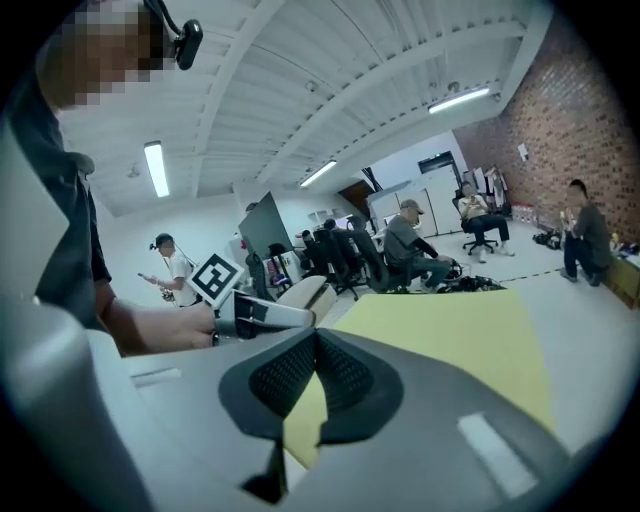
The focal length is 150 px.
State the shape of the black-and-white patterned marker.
Square
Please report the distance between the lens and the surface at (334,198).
525 cm
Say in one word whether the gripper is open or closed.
Closed
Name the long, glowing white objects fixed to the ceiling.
Ceiling lights
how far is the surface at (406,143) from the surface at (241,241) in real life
423 cm
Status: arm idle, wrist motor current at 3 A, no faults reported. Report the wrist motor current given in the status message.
The wrist motor current is 3 A.
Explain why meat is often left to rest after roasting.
Resting lets the juices settle back through the meat, so less is lost when it is carved.
